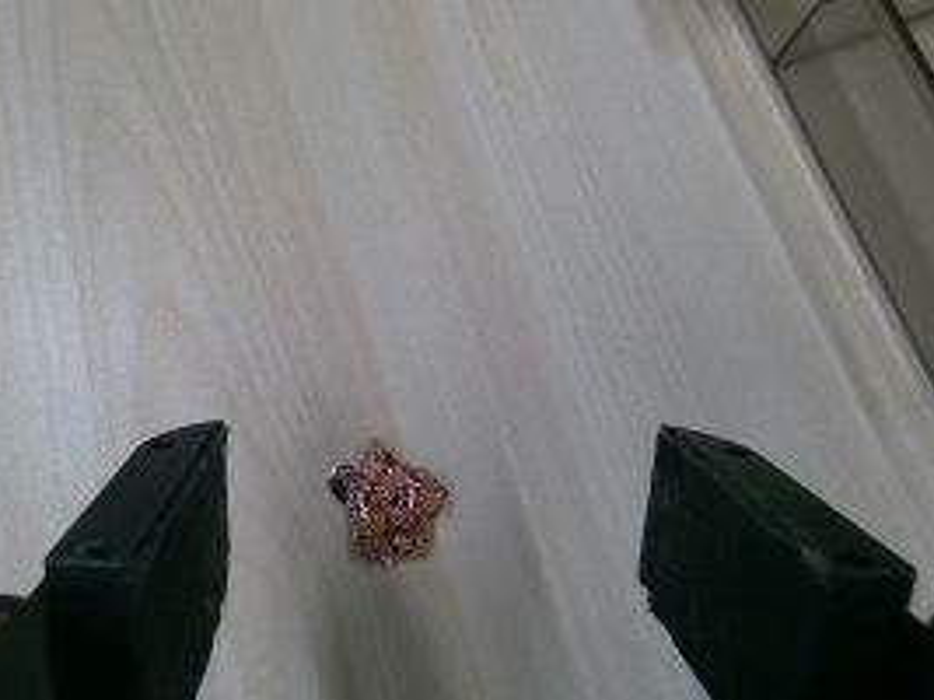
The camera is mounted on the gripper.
At what distance from the camera does the small gold-and-pink trinket appear? [millimeters] Number only.
136
Tell me the width of the small gold-and-pink trinket in the real world. [millimeters] Number only.
21
